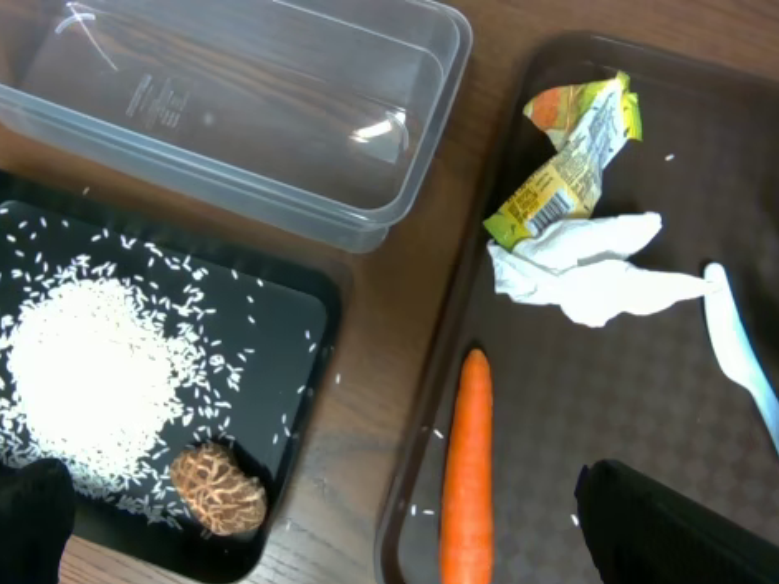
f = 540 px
Q: Forward gap along the gripper's pointing direction between gripper tips and the orange carrot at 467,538 (cm)? Number only.
A: 14.1
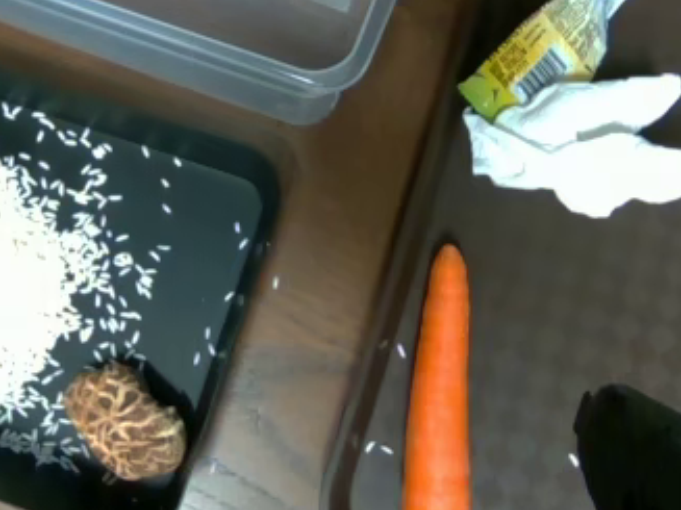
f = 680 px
Q: Forward gap along the gripper's pointing direction between gripper tips and the white tissue (cm)? Number only.
A: 23.0
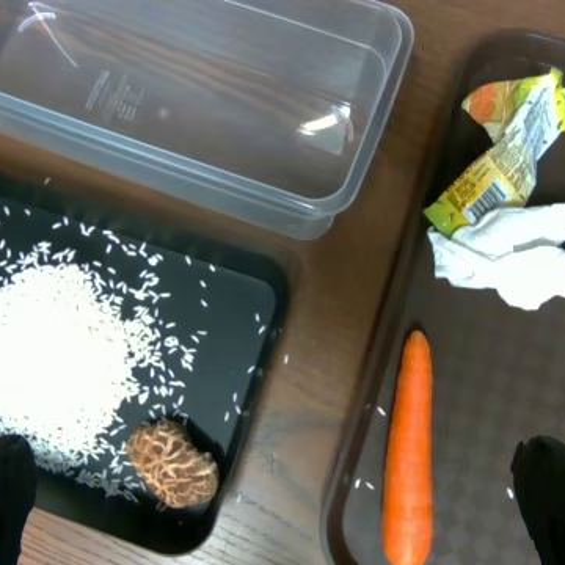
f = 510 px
Q: Forward gap along the gripper's pointing direction between gripper tips and the white tissue at 503,256 (cm)? Number only.
A: 22.9
